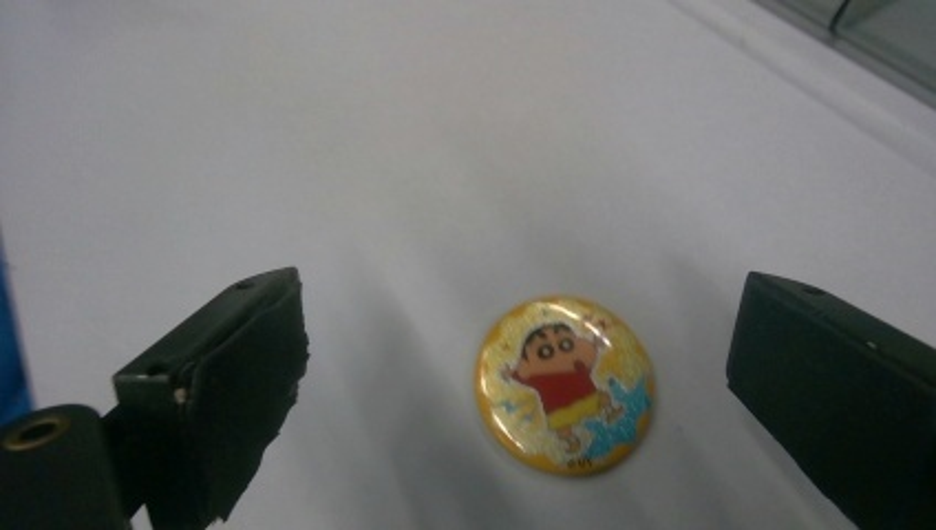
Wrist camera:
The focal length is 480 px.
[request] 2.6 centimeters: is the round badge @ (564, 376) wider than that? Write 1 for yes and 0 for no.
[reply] 1
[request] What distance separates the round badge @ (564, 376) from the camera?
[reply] It's about 120 millimeters away.
